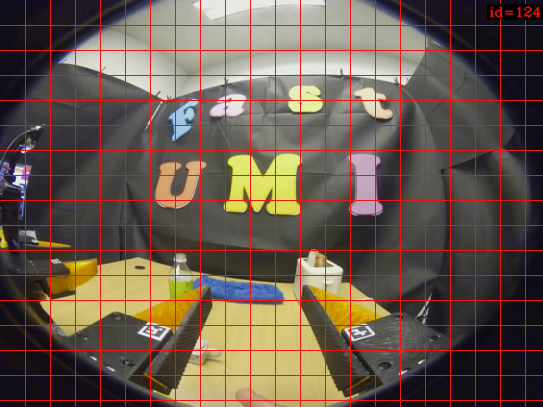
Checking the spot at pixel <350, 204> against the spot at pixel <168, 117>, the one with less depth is the spot at pixel <350, 204>.
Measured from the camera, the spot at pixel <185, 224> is 80.0cm away.
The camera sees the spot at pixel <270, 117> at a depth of 88.2cm.
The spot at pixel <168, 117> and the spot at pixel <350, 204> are 133.7cm apart.
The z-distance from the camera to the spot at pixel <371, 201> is 64.7cm.
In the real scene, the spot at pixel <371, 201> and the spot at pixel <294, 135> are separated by 49.4cm, point to point.
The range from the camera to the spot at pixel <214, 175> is 84.3cm.
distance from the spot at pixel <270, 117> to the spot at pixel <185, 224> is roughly 76.1cm
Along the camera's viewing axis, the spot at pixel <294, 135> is 82.4cm out.
